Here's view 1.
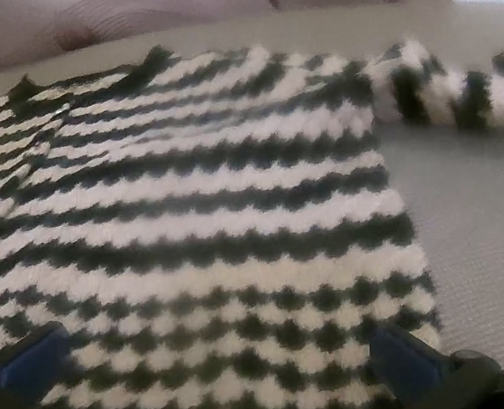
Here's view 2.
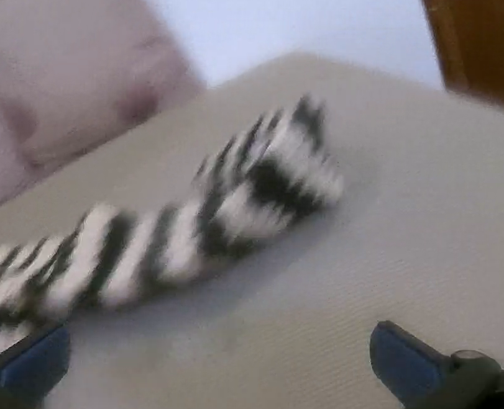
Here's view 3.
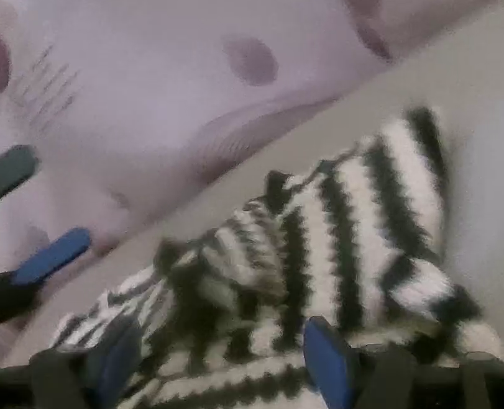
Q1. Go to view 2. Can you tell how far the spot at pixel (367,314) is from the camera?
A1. About 22.4cm from the camera.

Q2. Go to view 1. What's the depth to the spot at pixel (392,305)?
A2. Approximately 17.8cm.

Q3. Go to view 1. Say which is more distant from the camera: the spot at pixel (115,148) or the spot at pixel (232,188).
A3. Looks like the spot at pixel (115,148).

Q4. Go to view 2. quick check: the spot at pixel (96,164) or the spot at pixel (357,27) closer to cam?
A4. Pretty sure it's the spot at pixel (96,164).

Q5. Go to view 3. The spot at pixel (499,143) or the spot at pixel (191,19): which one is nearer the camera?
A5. The spot at pixel (499,143).

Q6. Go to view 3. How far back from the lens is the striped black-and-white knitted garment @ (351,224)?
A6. Roughly 29.8cm.

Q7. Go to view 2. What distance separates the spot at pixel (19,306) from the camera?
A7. 28.2cm from the camera.

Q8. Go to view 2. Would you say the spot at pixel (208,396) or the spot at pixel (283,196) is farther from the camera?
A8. The spot at pixel (283,196) is deeper.

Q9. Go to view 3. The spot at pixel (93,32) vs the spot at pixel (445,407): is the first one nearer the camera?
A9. no

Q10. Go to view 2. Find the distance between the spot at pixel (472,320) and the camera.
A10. Looks like 19.6cm.

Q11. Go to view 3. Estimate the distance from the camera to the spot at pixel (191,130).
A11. Looks like 60.3cm.

